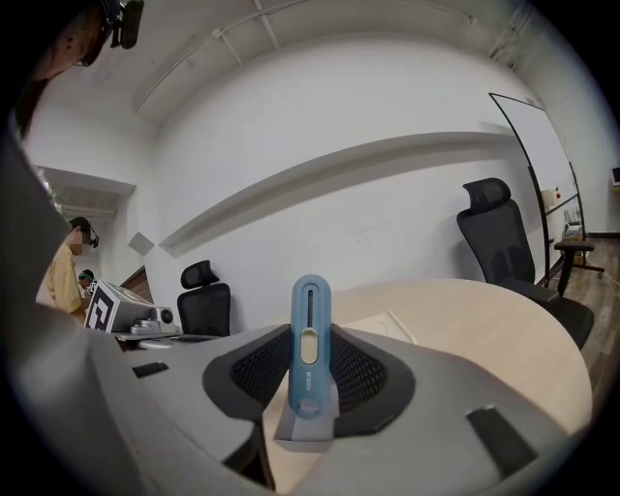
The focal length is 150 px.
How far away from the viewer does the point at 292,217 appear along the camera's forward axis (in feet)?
2.819

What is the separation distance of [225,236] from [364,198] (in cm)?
95.9

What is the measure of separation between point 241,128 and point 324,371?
1.198 m

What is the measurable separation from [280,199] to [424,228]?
888 mm

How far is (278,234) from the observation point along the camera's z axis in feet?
2.891

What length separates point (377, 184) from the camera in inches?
30.02

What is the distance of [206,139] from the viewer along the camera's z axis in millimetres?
802

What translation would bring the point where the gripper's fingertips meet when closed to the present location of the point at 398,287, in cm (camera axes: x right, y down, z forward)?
(42.2, 12.9, 51.2)

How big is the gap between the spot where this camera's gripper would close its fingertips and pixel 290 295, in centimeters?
83.3

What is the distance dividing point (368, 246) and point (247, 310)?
928mm

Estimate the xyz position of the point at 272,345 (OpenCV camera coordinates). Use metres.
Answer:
(-0.024, 0.062, 0.082)

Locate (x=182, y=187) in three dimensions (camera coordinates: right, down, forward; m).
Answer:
(-0.982, -0.470, 0.852)

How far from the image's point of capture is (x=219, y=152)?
77.9 cm

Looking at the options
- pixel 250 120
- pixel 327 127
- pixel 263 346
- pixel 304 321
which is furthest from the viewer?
pixel 250 120

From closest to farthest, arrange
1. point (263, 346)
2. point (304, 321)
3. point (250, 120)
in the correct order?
point (263, 346) < point (304, 321) < point (250, 120)

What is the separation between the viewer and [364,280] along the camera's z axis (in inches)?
31.80

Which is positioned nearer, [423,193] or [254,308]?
[423,193]

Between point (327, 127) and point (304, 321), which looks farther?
point (327, 127)

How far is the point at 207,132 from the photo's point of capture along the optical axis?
801 mm

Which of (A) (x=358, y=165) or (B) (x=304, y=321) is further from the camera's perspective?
(A) (x=358, y=165)

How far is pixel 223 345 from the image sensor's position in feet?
0.209

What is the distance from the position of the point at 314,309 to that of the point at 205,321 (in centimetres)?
109.1

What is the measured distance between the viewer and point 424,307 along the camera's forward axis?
38.1cm

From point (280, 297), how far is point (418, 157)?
1265 millimetres

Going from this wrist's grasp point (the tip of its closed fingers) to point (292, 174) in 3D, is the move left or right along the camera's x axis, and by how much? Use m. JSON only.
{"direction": "left", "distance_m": 0.099}

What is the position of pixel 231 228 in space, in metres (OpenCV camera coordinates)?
(-0.559, -0.145, 0.940)

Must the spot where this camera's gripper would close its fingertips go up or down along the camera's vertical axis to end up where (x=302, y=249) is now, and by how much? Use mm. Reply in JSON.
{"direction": "up", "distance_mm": 49}
